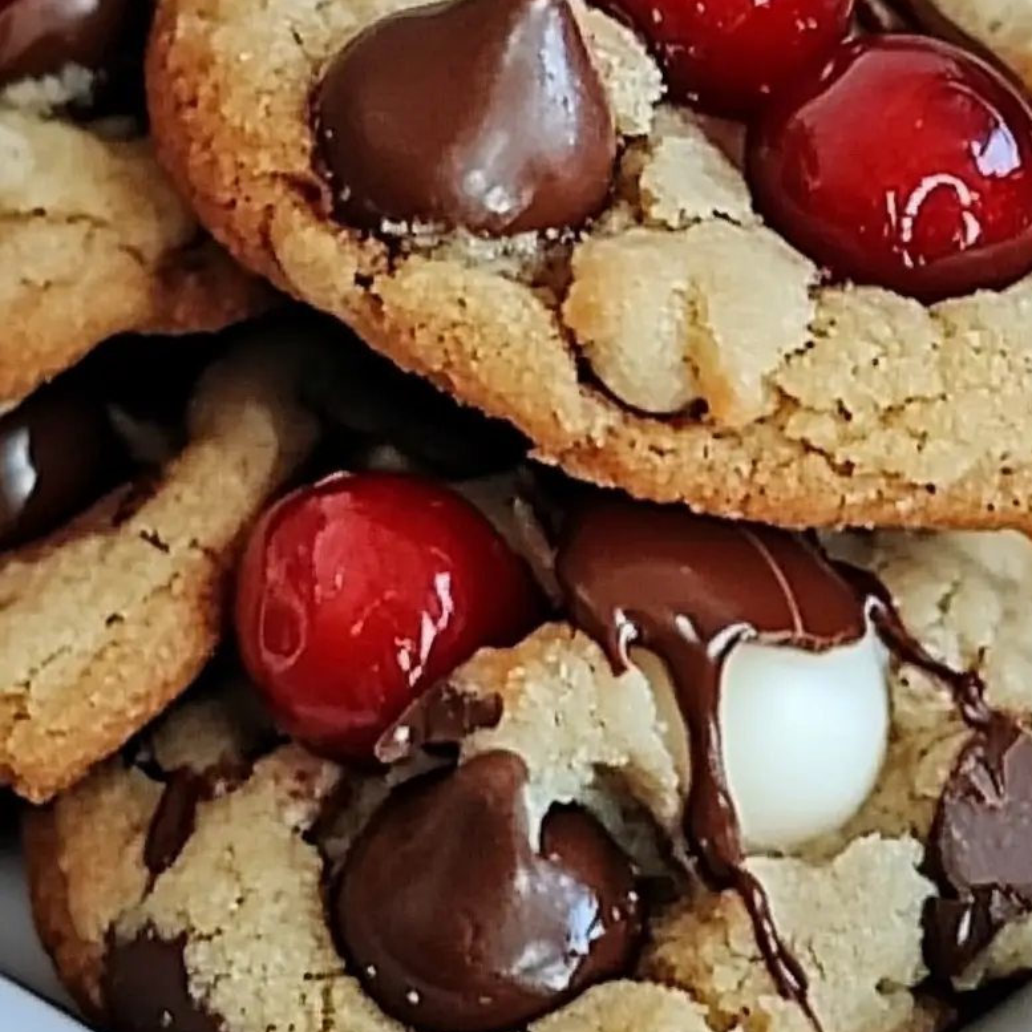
Width-wise, the red cherry at (372, 603) comes in at 16 millimetres.
To grasp the white chocolate chip at (790, 736), the gripper must open about 13 millimetres.
